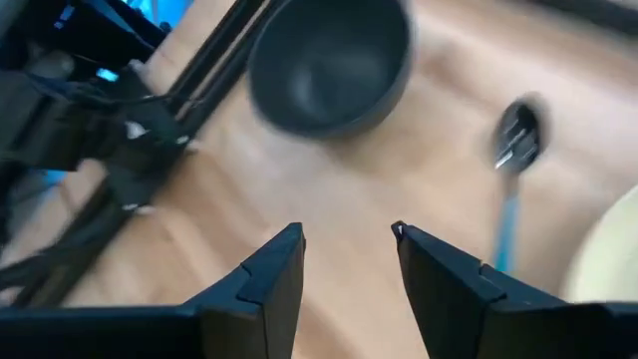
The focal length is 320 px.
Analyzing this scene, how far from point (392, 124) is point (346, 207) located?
0.090 meters

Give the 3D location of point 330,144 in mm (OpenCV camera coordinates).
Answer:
(6, -37, 329)

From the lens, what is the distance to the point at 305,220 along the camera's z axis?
31.9 centimetres

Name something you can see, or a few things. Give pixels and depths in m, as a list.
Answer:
- blue-handled metal spoon (511, 175): 0.253 m

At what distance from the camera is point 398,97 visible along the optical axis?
0.263 meters

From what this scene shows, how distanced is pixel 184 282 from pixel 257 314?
13.87 inches

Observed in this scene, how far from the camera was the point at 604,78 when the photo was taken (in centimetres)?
24.3

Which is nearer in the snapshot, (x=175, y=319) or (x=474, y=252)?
(x=175, y=319)

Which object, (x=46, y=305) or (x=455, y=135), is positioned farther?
(x=46, y=305)

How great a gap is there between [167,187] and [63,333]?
1.362ft

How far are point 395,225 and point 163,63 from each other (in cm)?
43.2

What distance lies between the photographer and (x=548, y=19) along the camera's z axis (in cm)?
27.1

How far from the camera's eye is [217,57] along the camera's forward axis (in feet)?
1.414

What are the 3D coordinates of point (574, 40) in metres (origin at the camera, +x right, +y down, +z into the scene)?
(0.202, -0.113, 0.258)

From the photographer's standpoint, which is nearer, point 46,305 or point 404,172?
point 404,172

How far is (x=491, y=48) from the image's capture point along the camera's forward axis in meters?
0.286

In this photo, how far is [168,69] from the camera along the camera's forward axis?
47.7 cm

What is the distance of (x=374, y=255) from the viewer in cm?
28.2
